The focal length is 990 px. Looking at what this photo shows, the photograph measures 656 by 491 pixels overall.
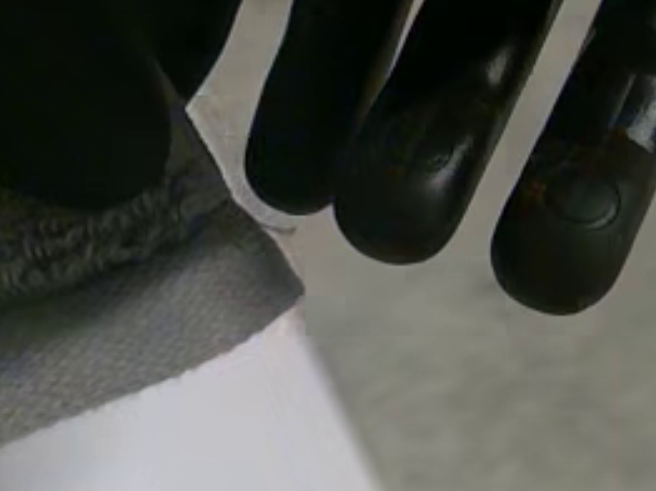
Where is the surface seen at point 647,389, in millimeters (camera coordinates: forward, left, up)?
(536, -170, -77)

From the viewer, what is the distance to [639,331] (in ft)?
1.750

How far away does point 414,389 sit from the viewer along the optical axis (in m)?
0.563

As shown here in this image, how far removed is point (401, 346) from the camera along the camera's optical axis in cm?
56.1

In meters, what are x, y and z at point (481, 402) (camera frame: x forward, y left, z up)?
(0.556, -0.085, -0.088)

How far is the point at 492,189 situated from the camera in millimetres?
540

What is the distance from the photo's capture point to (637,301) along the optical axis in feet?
1.745

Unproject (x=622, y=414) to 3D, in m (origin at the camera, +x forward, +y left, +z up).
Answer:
(0.541, -0.158, -0.091)

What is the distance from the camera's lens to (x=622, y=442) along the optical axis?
542 millimetres

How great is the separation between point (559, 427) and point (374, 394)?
10.3 cm

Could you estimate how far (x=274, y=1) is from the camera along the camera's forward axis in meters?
0.550

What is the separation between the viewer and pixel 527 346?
0.547m

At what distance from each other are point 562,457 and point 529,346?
0.064 meters

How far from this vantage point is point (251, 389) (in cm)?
47.1
